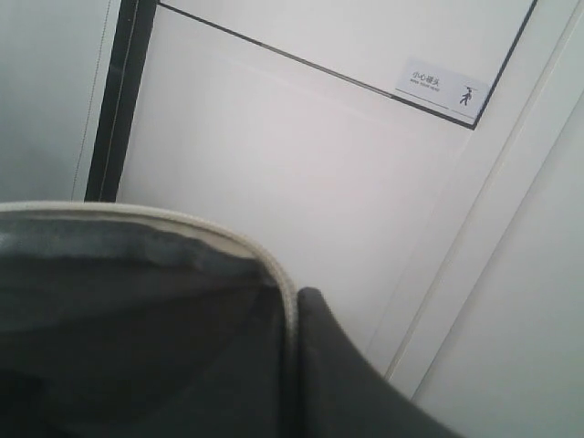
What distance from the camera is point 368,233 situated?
82.5cm

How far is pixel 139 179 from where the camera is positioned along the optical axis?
975mm

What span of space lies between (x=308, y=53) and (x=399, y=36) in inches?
6.05

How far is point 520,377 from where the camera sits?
799 mm

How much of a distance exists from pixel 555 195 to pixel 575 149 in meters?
0.08

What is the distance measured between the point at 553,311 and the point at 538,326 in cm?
3.6

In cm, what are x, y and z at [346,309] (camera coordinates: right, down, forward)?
(10.9, 22.2, 87.9)

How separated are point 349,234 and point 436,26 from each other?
1.239ft

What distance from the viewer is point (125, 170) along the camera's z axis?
0.98 m

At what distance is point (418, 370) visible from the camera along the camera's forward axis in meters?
0.86

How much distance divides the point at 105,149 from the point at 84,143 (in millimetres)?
41

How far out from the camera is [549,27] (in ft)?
2.15

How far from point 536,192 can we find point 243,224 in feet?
1.72

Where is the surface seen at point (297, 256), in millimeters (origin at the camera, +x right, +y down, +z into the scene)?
(15, 120, 887)

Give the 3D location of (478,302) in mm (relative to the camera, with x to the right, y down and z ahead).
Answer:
(328, 186, 791)

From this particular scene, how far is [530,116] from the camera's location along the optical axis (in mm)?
692

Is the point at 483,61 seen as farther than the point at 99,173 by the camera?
No

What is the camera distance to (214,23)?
0.83m

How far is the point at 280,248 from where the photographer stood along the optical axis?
0.90 m

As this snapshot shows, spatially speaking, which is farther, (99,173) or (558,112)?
(99,173)
